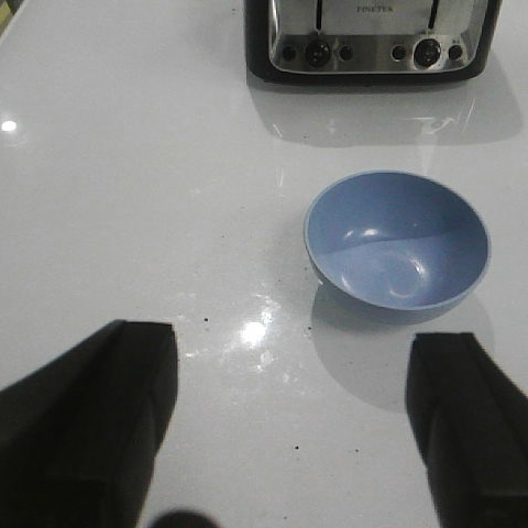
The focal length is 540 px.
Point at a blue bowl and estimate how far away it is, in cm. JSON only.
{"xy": [397, 241], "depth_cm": 45.2}
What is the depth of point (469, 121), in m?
0.569
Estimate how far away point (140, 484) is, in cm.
8.9
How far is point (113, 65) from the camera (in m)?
0.630
